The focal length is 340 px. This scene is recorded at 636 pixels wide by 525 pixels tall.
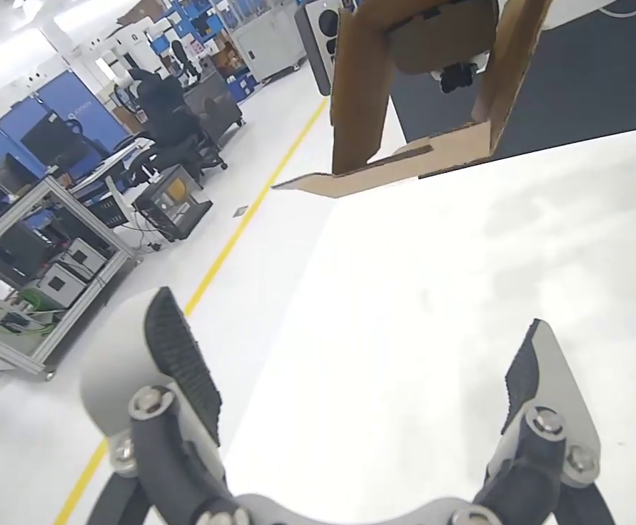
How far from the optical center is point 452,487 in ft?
0.989

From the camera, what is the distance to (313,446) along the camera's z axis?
0.411 metres

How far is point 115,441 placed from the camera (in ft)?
0.268

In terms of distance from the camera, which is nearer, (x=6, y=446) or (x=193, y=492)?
(x=193, y=492)

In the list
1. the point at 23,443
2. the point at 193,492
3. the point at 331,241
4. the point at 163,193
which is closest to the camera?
the point at 193,492

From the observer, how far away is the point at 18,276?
2815mm

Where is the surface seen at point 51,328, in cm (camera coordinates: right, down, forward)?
(-192.9, 47.1, 252.0)

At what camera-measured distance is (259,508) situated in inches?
2.40

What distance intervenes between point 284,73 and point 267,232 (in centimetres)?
458.2

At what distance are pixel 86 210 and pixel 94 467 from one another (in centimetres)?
198.7

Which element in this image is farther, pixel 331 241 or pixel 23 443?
pixel 23 443

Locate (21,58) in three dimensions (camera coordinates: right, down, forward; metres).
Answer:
(-5.030, -3.448, 6.137)

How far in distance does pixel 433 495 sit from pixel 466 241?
1.191 ft

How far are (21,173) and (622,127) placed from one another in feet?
12.856

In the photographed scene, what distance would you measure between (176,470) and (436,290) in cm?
46.4

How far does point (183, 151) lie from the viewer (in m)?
3.724

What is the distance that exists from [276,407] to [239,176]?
3.145 meters

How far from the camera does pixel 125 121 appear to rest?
661.7 cm

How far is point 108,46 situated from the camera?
3.870m

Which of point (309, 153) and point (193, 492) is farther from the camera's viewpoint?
point (309, 153)

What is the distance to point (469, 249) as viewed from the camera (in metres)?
0.507

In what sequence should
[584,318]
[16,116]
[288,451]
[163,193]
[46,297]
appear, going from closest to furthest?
[584,318]
[288,451]
[46,297]
[163,193]
[16,116]

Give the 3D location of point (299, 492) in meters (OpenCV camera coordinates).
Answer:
(-0.024, 0.273, 0.377)
